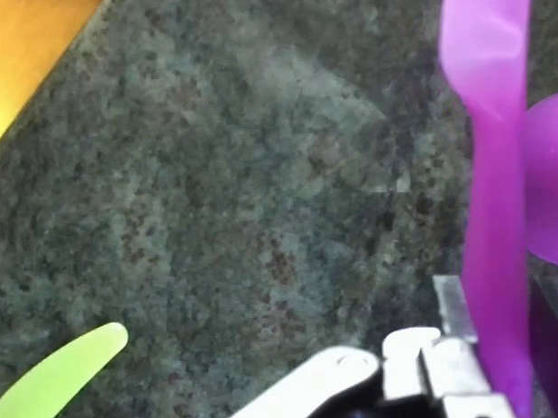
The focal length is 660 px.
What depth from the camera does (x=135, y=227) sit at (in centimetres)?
29.3

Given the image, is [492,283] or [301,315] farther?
[301,315]

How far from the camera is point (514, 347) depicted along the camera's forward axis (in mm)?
152

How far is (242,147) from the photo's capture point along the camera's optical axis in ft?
0.944

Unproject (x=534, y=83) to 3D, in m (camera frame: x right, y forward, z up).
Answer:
(0.108, 0.273, 0.054)

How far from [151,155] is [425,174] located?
0.116 meters

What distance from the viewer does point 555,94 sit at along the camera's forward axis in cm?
27.2

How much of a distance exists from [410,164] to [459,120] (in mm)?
28

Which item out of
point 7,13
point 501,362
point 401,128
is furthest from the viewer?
point 7,13

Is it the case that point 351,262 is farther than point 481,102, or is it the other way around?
point 351,262

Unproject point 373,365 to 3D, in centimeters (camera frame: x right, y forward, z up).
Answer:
(1.7, 11.8, -2.9)

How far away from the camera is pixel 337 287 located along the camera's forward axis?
282 millimetres

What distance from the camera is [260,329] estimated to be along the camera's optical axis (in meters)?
0.286

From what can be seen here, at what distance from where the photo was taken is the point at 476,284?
161 millimetres

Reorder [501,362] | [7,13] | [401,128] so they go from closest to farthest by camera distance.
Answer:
[501,362]
[401,128]
[7,13]

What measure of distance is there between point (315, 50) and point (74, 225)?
0.126m

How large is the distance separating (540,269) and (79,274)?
0.197 metres

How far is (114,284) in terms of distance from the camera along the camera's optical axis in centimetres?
29.4

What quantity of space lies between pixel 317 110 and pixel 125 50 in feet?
0.274

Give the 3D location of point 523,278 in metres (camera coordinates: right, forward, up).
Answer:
(0.062, 0.160, -0.017)

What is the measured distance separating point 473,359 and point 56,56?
126.7cm

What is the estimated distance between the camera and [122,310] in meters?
0.293

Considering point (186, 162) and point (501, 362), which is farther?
point (186, 162)
